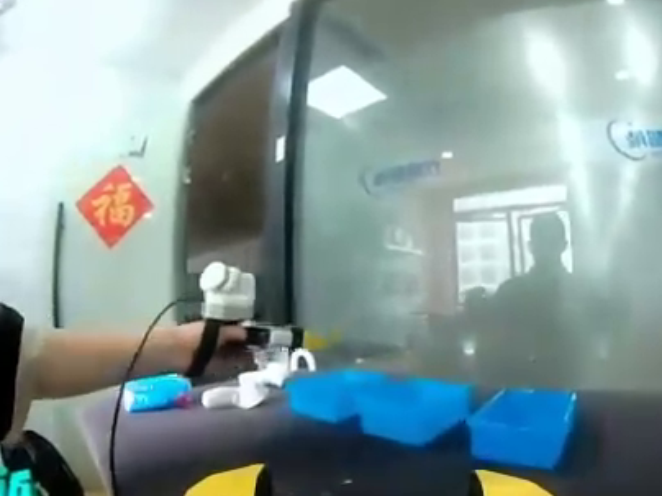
What is the true 3D distance from the white fittings seen at (246, 390) to pixel (284, 442) in meters?
Answer:
0.213
Quick one: depth of the white fittings seen at (246, 390) in meters?
Answer:
0.614
How much farther from the camera is pixel (500, 46) than pixel (153, 360) in meters?
Answer:
0.326
Estimate the distance from the camera to pixel (284, 442). (in meters)
Answer:
0.424
Would pixel (131, 298) be more than 0.72 m from the camera in this shot?
Answer:
yes
Find the depth of pixel (128, 99). (in meters)
Answer:
1.662
